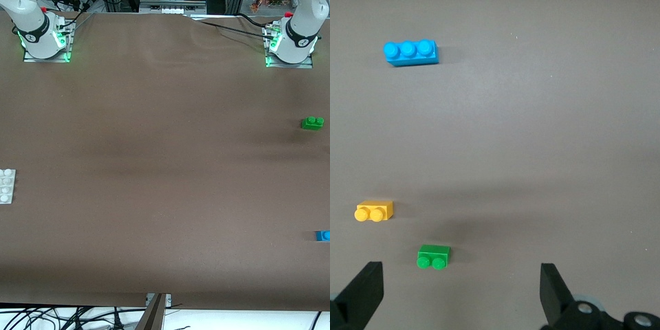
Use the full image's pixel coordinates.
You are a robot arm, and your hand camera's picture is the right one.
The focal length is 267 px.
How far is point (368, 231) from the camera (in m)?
0.59
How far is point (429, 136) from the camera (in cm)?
56.0
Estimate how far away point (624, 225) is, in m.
0.58
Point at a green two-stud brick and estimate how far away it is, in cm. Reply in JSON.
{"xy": [434, 257], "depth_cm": 55.3}
